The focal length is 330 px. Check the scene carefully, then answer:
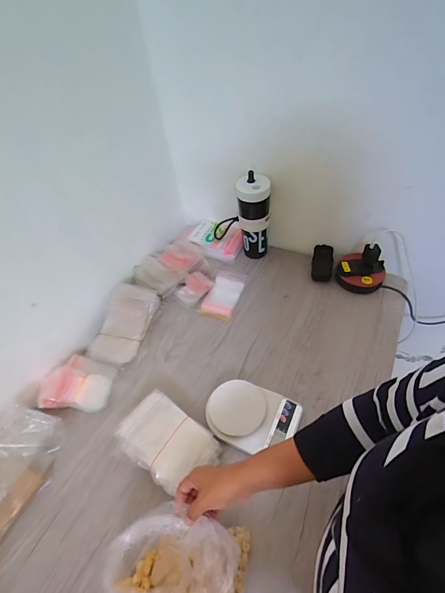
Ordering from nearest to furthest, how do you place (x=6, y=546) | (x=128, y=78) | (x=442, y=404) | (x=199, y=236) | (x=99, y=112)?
(x=442, y=404)
(x=6, y=546)
(x=128, y=78)
(x=99, y=112)
(x=199, y=236)

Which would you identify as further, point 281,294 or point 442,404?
point 281,294

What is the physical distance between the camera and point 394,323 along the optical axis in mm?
799

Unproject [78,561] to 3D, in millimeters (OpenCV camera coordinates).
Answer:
(-247, 455, 571)

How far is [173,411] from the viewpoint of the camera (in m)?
0.658

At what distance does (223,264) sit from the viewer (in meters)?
0.950

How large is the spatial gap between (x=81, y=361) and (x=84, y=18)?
71.9 centimetres

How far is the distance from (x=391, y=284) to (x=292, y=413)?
430mm

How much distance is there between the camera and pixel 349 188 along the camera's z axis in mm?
723

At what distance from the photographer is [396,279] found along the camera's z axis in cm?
88.1

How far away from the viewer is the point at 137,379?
746mm

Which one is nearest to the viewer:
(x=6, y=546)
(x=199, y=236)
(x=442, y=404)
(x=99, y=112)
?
(x=442, y=404)

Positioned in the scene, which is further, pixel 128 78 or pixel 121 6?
pixel 128 78

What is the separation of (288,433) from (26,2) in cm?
99.8

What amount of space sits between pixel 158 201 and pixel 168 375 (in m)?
0.559

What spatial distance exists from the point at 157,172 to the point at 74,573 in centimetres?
91.0

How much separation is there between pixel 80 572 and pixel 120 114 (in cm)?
96.0

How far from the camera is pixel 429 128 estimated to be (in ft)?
1.667

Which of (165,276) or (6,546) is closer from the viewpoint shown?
(6,546)

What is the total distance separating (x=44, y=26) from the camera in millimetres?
696

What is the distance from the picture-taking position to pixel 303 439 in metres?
0.485

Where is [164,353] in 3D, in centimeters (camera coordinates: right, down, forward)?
(-13.9, 13.7, 80.0)

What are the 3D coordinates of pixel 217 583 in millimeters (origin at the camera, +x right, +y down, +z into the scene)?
(-7, 388, 450)
